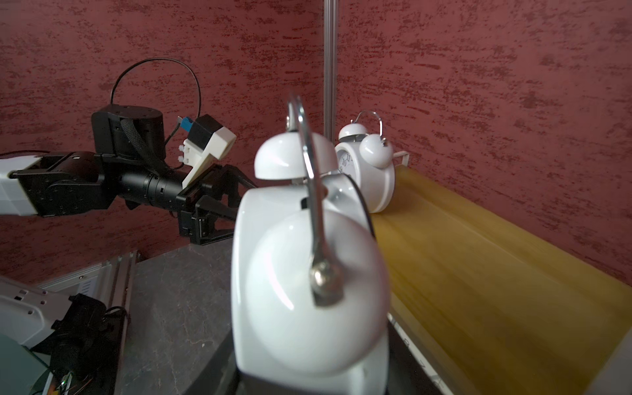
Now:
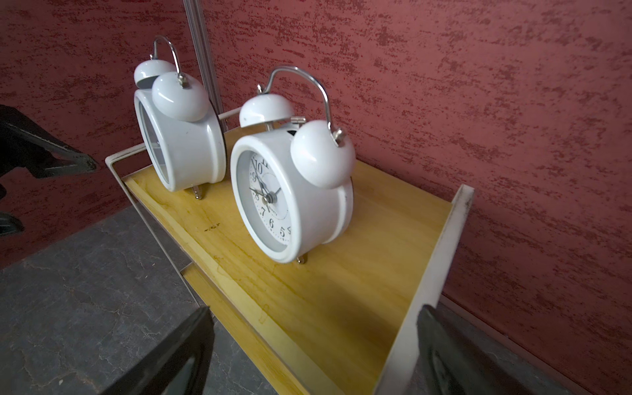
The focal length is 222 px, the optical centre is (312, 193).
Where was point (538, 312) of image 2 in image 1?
out of view
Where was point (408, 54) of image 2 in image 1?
[562, 117]
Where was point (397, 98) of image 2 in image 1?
[542, 159]
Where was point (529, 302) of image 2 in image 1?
out of view
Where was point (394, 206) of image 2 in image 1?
[560, 273]
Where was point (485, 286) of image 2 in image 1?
out of view
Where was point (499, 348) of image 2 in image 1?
out of view
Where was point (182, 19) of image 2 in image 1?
[320, 82]
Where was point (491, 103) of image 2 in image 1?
out of view
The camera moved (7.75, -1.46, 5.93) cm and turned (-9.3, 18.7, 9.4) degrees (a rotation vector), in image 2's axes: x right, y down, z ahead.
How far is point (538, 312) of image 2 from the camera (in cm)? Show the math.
Same point in image 1: out of view, so can't triangulate
Estimated depth ≈ 40.7 cm
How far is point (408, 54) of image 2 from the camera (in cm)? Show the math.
Same point in image 1: (562, 117)
Lens distortion: small, but non-square pixels can throw off triangulation
Estimated depth ≈ 34.3 cm
